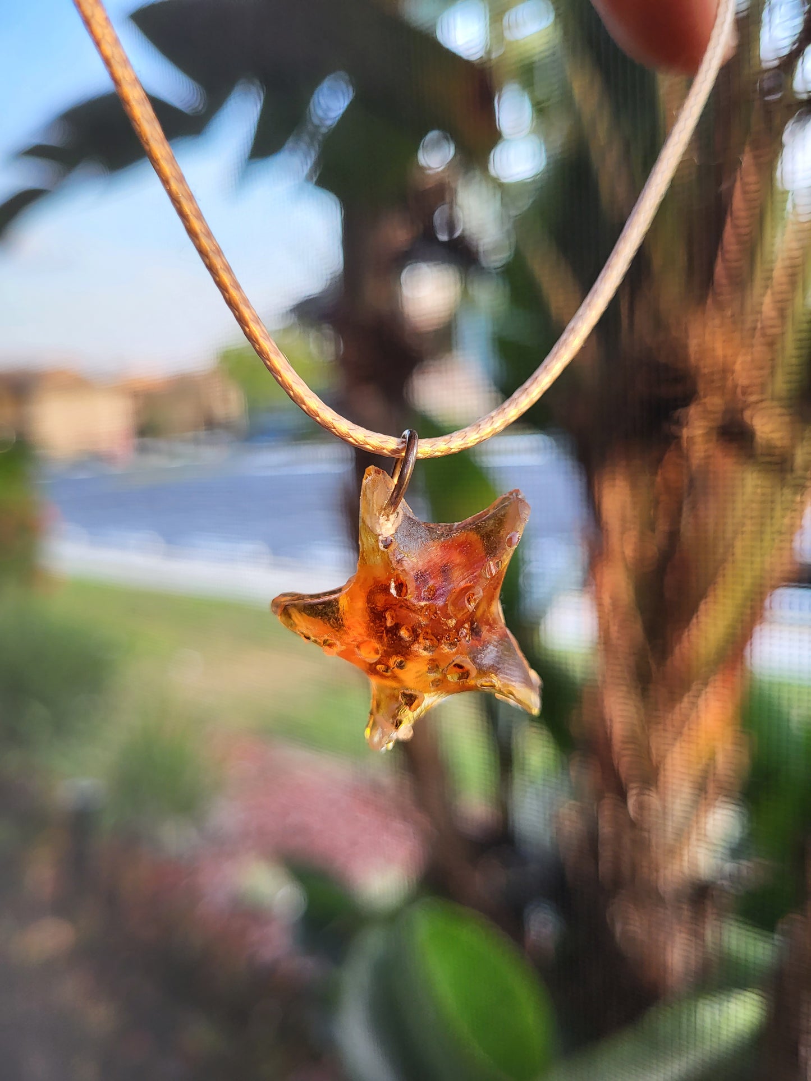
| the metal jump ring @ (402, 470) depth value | 9.3 centimetres |
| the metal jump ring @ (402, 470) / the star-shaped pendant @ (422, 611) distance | 1.3 centimetres |
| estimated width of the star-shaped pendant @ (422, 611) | 2.2 centimetres |
